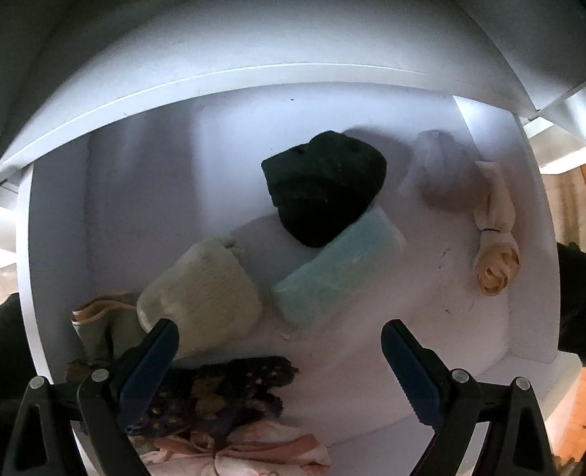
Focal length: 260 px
Operator: Determine whether the point at (249, 358) or the point at (342, 52) is closer to the camera.
Robot: The point at (342, 52).
Operator: Between the point at (188, 188) and the point at (249, 358), what's the distance?
Robot: 148 millimetres.
Operator: From this vantage point, how far off is the point at (101, 161)?
Robot: 194 millimetres.
Operator: Any idea how far the point at (342, 52) is from the point at (243, 131)?
Robot: 120 millimetres.
Operator: Ranking the point at (218, 171) and the point at (222, 292) by distance from the camera, which comes out farther?
Robot: The point at (218, 171).
Operator: How much distance separates the camera from the point at (188, 188)?
Robot: 203 millimetres.
Operator: What depth would a depth sensor at the camera report for the point at (243, 131)?
Robot: 215 millimetres.
Operator: What is the direct line distance between the point at (101, 161) and the point at (222, 292)?
Robot: 187 millimetres.
